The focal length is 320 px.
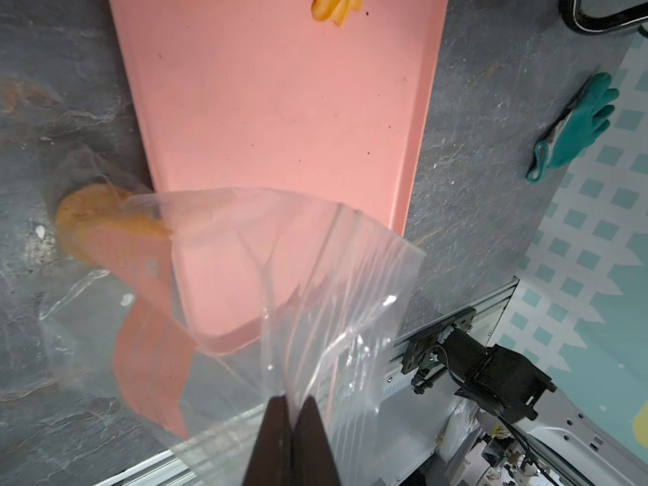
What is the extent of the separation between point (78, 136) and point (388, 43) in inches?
7.91

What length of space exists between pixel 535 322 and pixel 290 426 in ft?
2.77

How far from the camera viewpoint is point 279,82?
0.19m

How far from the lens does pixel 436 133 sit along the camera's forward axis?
0.32m

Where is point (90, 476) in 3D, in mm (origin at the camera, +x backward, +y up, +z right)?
(-223, -159, -170)

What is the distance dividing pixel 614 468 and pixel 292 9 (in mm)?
590

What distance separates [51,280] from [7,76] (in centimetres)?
9.0

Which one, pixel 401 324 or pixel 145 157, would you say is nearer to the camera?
pixel 145 157

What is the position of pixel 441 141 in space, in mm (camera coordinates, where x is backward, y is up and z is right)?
(-335, 95, 116)

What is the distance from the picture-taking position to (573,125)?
0.53 m

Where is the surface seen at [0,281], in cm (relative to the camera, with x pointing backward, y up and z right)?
(-13.8, -1.7, -15.3)

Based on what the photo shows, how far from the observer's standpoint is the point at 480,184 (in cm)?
43.8

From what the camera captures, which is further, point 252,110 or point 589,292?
point 589,292

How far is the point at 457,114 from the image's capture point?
33.1 cm

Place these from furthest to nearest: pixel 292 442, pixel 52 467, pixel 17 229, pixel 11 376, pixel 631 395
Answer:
1. pixel 631 395
2. pixel 52 467
3. pixel 11 376
4. pixel 17 229
5. pixel 292 442

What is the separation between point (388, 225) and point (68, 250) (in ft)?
0.87

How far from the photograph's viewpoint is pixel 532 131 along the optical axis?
0.47 meters

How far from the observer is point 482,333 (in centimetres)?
78.5

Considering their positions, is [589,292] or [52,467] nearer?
[52,467]

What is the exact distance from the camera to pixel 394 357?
19.88 inches

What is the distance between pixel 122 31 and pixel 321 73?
4.52 inches

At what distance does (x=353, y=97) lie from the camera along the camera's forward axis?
9.04 inches

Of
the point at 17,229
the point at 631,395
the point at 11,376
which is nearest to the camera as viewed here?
the point at 17,229
